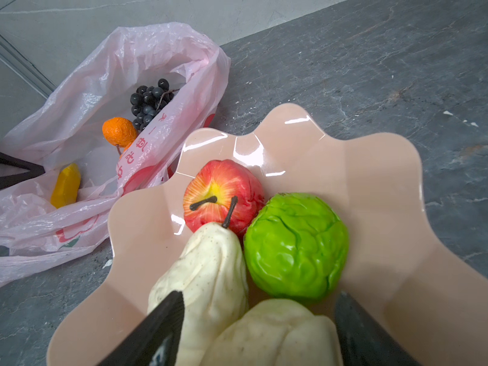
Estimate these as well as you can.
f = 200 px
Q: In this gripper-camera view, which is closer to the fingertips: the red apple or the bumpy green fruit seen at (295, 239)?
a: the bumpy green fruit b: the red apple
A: a: the bumpy green fruit
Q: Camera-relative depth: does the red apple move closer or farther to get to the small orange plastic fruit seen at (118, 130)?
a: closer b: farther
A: b: farther
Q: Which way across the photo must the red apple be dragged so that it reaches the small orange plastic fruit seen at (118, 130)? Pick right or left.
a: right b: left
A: b: left
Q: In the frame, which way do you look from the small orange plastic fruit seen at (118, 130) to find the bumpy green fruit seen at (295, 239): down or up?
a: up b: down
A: b: down
